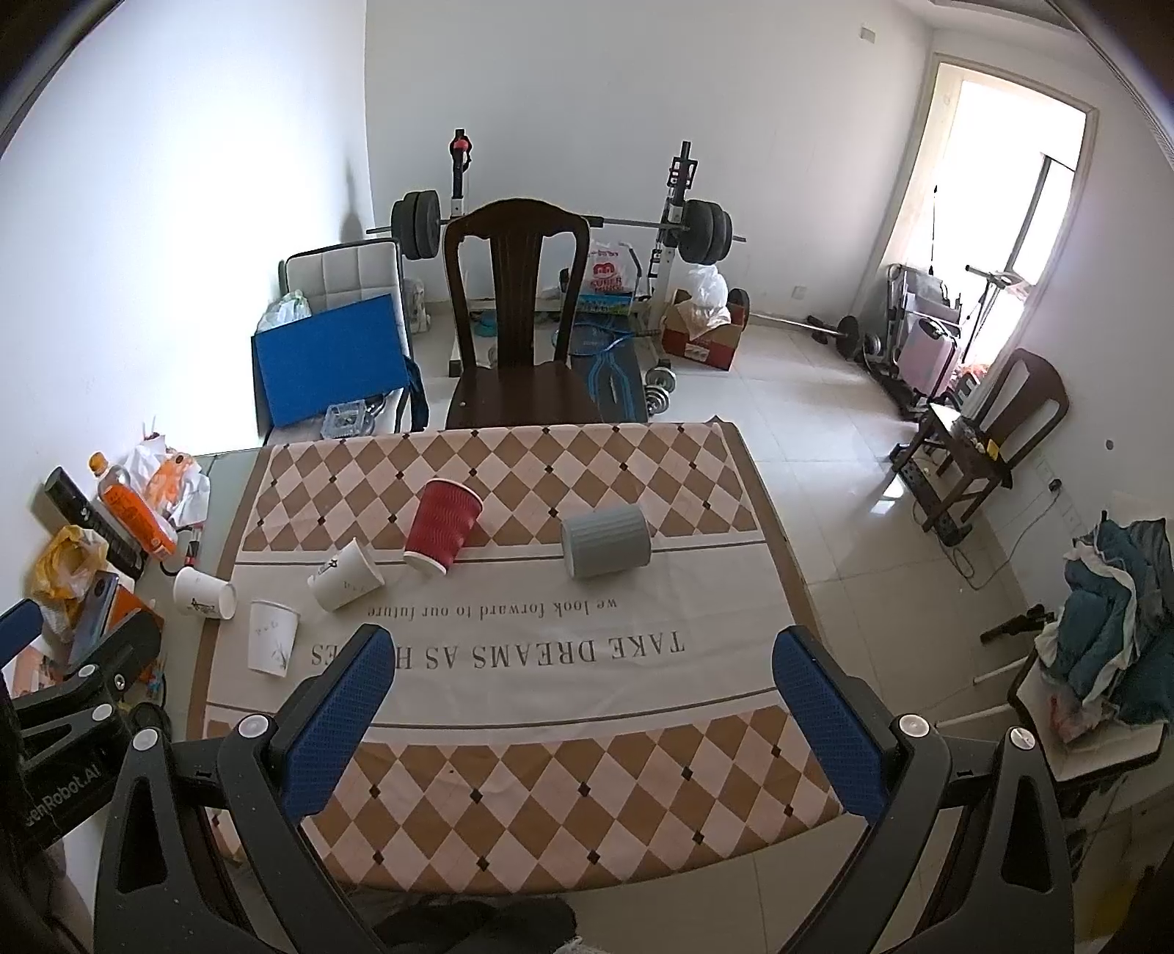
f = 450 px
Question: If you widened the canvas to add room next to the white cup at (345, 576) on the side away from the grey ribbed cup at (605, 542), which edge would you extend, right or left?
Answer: left

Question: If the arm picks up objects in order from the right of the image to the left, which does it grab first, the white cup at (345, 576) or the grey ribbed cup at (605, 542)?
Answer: the grey ribbed cup

